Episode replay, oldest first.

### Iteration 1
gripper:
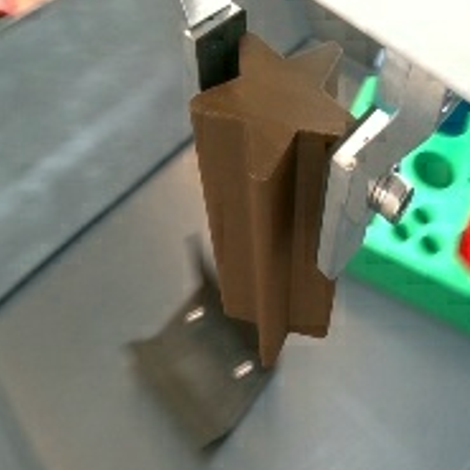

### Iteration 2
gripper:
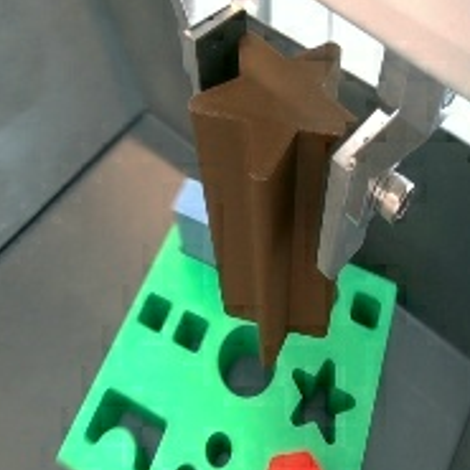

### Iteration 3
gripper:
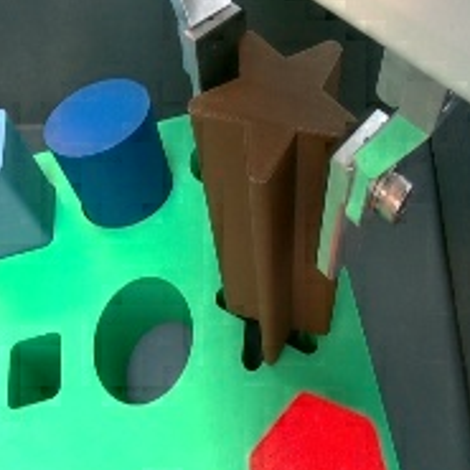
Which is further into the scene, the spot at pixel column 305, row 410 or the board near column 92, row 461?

board near column 92, row 461

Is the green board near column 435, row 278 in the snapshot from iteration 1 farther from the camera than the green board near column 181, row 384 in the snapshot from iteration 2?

yes

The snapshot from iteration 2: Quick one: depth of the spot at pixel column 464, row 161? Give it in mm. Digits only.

309

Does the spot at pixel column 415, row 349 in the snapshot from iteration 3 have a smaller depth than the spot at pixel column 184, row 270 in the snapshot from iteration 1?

yes

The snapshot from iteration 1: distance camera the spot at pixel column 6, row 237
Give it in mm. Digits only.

502

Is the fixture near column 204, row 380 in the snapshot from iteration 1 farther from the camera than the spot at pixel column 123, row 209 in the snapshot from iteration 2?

no

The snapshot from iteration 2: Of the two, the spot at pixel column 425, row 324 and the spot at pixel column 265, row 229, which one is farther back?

spot at pixel column 425, row 324

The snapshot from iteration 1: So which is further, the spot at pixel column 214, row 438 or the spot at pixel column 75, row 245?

spot at pixel column 75, row 245

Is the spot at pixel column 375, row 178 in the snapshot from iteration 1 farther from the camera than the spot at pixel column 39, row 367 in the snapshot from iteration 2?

no

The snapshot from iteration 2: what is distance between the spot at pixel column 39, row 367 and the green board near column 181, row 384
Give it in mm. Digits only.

171

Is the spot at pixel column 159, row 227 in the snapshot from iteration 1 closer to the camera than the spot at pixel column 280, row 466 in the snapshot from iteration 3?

no

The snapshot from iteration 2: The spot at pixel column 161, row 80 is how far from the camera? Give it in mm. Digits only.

534

